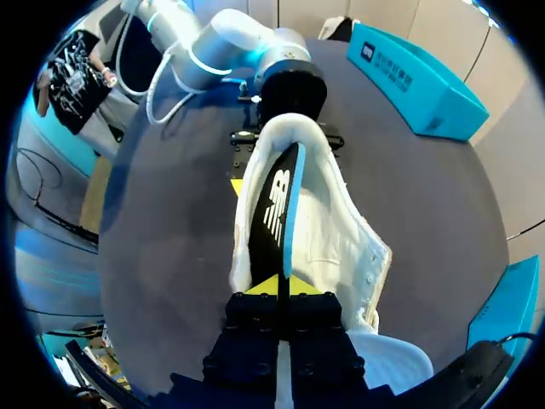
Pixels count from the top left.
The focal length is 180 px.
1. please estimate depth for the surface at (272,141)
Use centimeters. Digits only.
12.0
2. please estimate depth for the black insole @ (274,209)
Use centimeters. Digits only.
11.7
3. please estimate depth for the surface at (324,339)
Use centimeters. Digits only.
6.0
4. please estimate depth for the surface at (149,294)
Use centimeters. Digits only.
17.0
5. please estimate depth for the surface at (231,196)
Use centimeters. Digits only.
22.1
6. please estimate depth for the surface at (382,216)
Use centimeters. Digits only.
21.4
